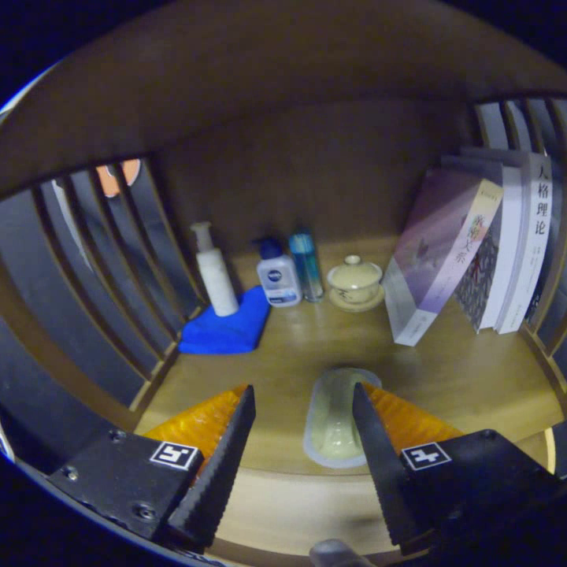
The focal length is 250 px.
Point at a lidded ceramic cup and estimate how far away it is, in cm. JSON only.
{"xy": [356, 279], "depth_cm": 36.6}
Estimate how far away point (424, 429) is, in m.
0.08
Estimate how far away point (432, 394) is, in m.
0.23
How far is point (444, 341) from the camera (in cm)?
29.6
